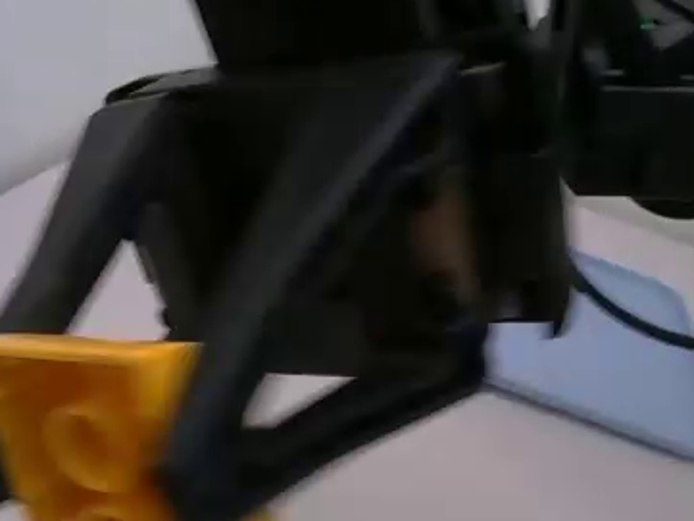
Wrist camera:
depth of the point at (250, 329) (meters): 0.096
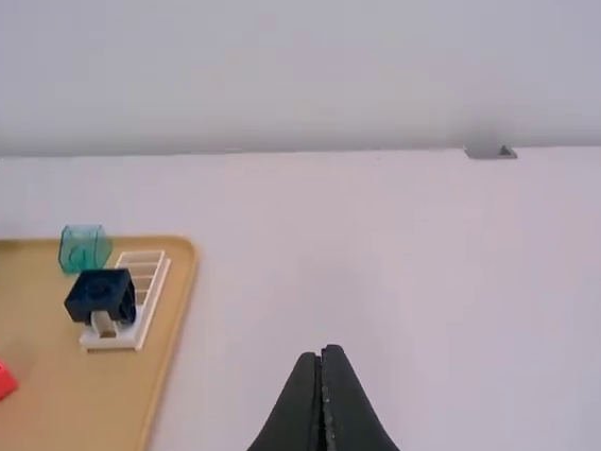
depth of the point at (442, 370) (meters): 0.285
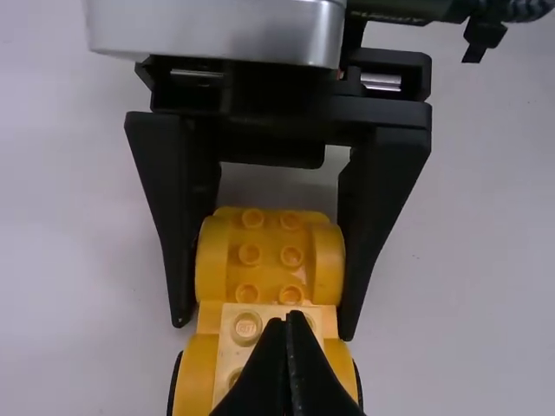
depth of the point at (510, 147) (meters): 0.221
